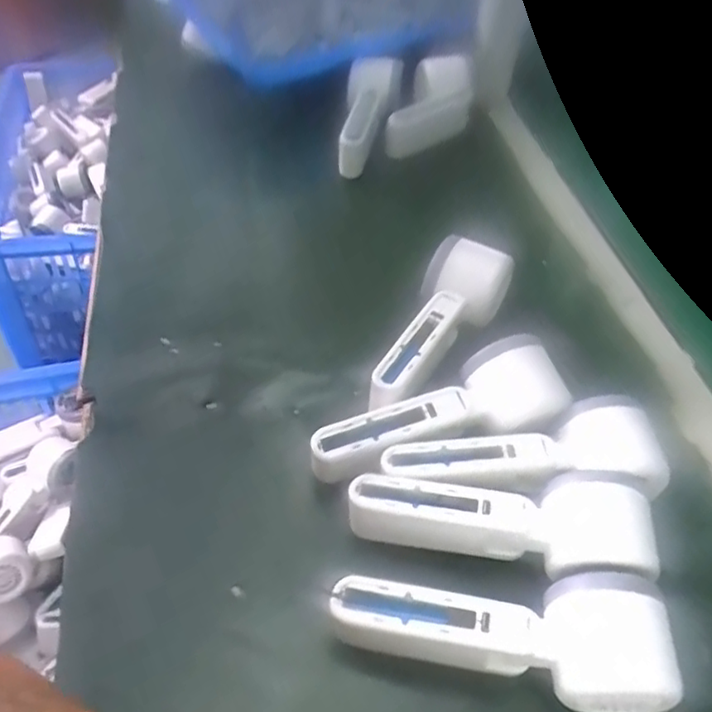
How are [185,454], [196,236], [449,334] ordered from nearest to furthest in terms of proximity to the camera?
[185,454]
[449,334]
[196,236]

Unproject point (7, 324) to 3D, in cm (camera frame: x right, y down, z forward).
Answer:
(-56.1, -5.0, 105.3)

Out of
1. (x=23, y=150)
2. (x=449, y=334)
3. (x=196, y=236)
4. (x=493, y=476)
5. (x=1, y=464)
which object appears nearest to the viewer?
(x=493, y=476)

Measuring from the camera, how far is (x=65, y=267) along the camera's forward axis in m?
0.979

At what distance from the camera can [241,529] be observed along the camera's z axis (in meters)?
0.393

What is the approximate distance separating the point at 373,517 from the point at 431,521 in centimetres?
3.2

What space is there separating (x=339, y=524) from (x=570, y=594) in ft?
0.448

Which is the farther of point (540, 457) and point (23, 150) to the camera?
point (23, 150)

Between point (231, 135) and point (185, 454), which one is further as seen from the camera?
point (231, 135)

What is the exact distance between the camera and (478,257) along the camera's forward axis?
47.7 cm

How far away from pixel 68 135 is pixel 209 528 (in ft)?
2.804

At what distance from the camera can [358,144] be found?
0.607 m

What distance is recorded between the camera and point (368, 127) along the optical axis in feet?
2.015

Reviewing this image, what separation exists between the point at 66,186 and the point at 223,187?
1.968 feet

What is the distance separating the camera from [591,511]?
1.141 feet

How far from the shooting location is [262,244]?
607 mm

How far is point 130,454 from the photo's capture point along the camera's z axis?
1.333 feet

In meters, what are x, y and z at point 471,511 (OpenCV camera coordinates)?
(0.063, 0.085, 0.356)

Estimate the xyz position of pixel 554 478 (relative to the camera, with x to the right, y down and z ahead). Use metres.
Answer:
(0.114, 0.071, 0.375)

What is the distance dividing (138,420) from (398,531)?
18.3 cm

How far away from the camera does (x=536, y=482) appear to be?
37.7 centimetres

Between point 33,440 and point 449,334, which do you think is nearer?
point 449,334

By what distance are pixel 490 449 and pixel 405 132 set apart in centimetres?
37.1
